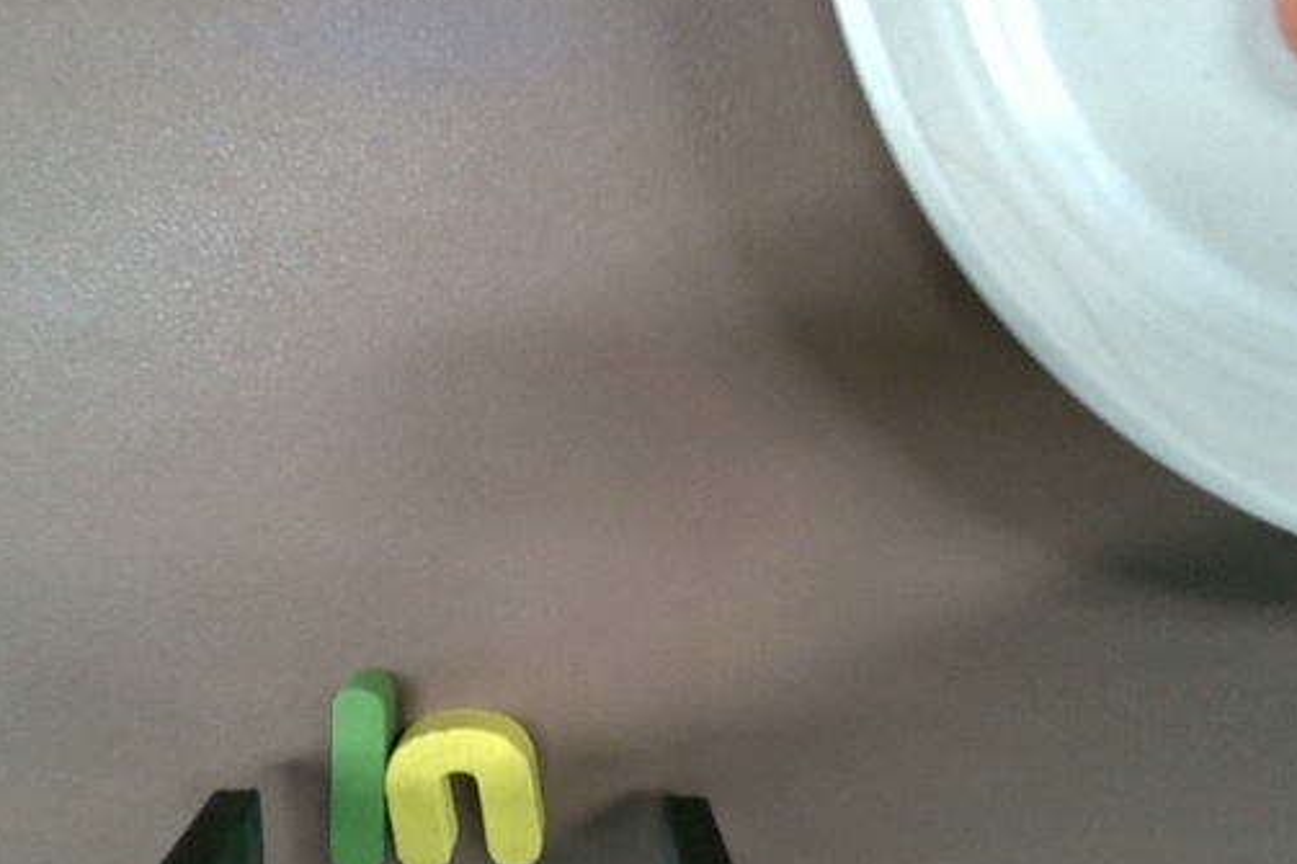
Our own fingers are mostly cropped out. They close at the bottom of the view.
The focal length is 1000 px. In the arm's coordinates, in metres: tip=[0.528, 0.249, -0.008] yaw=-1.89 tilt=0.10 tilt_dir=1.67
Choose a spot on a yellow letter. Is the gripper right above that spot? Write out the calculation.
Yellow letter: at (483, 746)
Where the gripper would land: (466, 844)
Offset right in the picture ≈ 0.004 m
Offset up in the picture ≈ 0.022 m
Picture right, in the arm's axes = (cos(yaw), sin(yaw)) = (cos(-1.89), sin(-1.89)) = (-0.314, -0.949)
Picture up, in the arm's axes = (-sin(yaw), cos(yaw)) = (0.949, -0.314)
Move = offset right × picture right + offset up × picture up = 0.004 × (-0.314, -0.949) + 0.022 × (0.949, -0.314) = (0.020, -0.011) m
Target = tip + move = (0.528, 0.249) + (0.020, -0.011) = (0.548, 0.238) m
Length of the move = √(0.020² + (-0.011)²) = 0.023 m
Lined up (within 0.02 m)? 0.023 ≥ 0.02, so no
